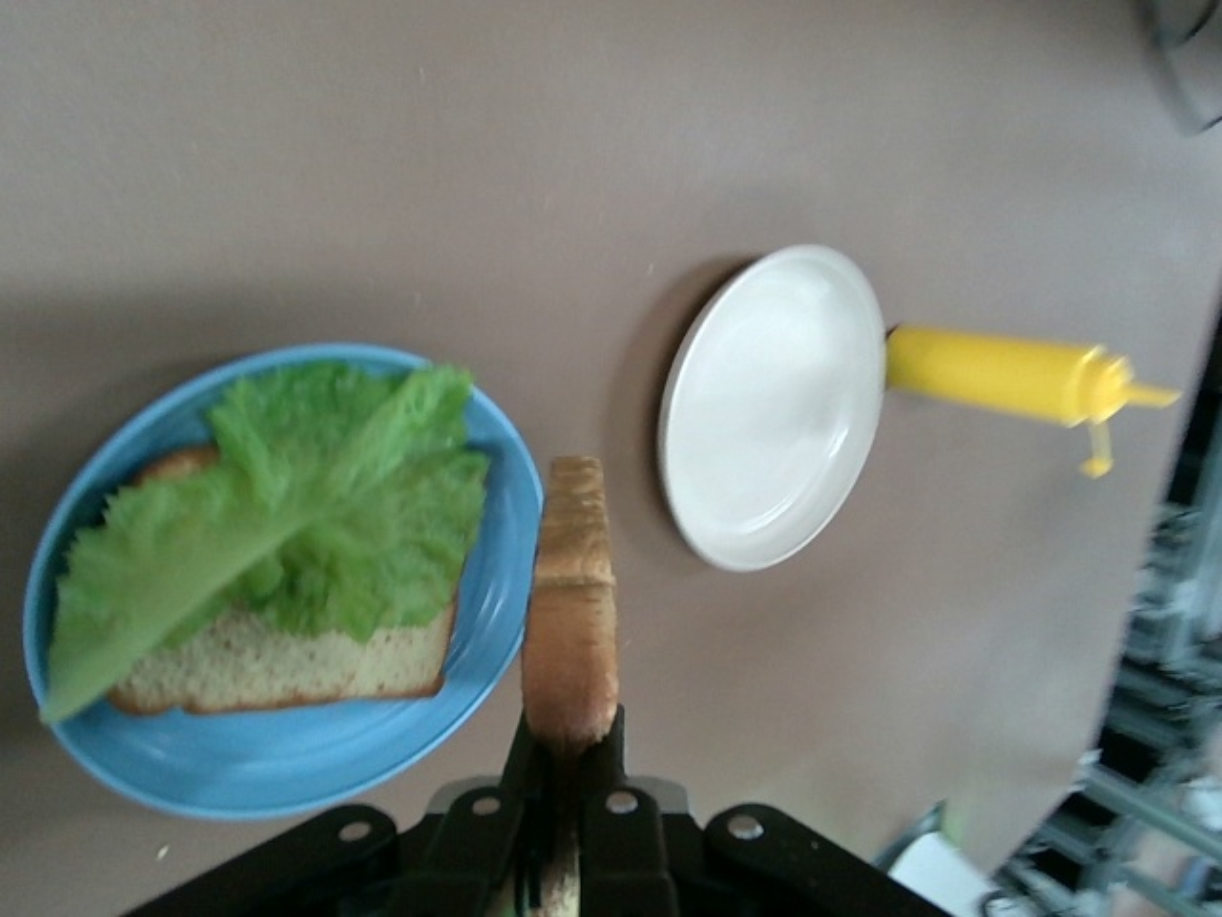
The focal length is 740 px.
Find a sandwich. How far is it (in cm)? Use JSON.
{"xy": [273, 568], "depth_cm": 27.1}
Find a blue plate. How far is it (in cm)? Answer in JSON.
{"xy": [287, 763], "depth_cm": 31.7}
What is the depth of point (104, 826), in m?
0.288
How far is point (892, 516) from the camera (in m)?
0.616
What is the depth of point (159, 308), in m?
0.256
